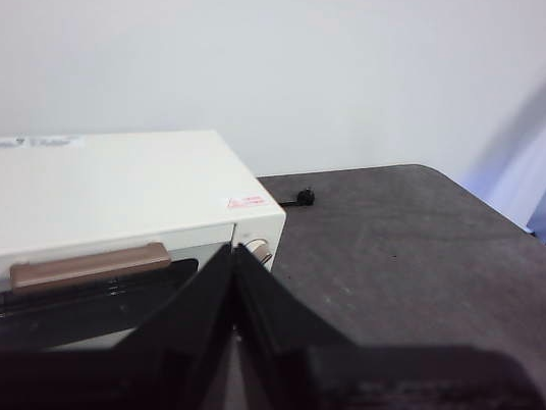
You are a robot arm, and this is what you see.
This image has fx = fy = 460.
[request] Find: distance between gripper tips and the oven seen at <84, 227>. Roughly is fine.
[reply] about 0.33 m
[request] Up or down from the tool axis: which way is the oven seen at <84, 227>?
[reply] down
